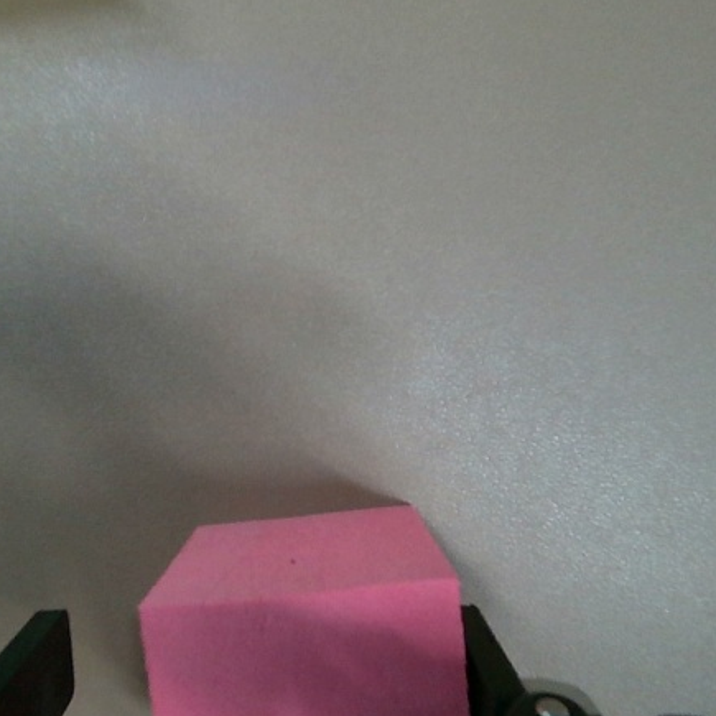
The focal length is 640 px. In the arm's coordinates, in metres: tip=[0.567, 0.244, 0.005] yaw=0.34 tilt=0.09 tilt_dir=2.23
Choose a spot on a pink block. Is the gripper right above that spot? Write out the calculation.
Pink block: at (303, 637)
Spot straight below the gripper: (259, 616)
Gap right in the image ≈ 0.012 m
Gap up in the image ≈ 0.016 m, after correcting for the viewing angle (in raw pixels, the point is below the landing spot)
Image right, in the arm's axes = (cos(yaw), sin(yaw)) = (cos(0.34), sin(0.34)) = (0.943, 0.333)
Image up, in the arm's axes = (-sin(yaw), cos(yaw)) = (-0.333, 0.943)
Move = gap right × image right + gap up × image up = 0.012 × (0.943, 0.333) + 0.016 × (-0.333, 0.943) = (0.006, 0.019) m
Goal = tip + move = (0.567, 0.244) + (0.006, 0.019) = (0.573, 0.263) m
Distance to move = √(0.006² + 0.019²) = 0.01992 m
Lined up (within 0.02 m)? 0.01992 < 0.02, so yes
